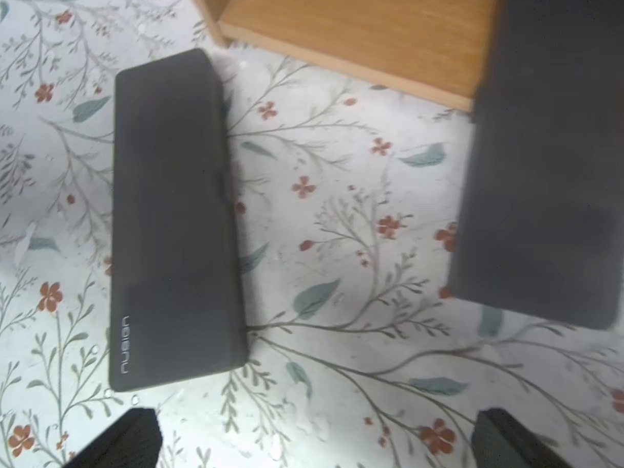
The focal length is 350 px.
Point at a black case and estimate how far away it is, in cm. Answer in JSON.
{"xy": [177, 309], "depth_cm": 19.3}
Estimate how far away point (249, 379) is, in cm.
19.5
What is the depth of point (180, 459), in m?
0.188
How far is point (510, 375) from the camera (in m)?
0.175
